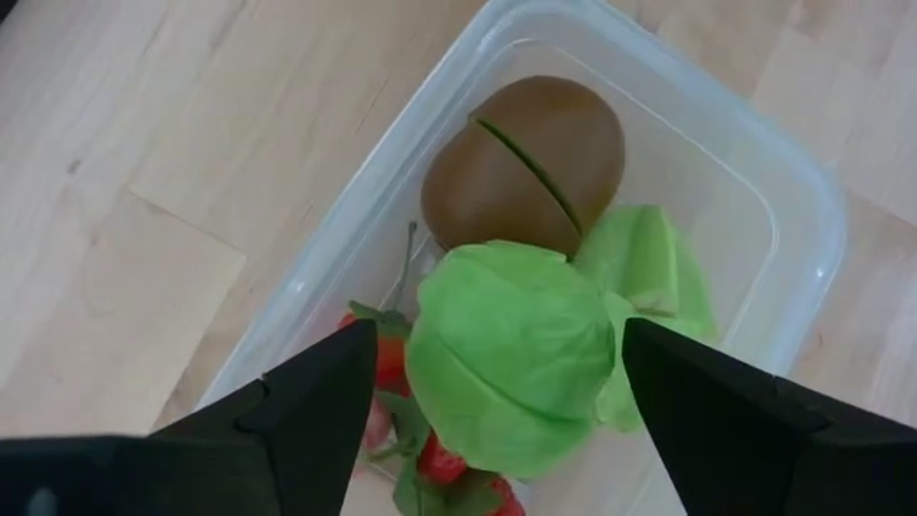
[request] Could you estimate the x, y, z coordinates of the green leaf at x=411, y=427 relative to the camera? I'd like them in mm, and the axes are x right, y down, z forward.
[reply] (-14, 46, 129)
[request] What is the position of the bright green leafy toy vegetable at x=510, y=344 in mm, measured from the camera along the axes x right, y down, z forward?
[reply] (11, 18, 102)
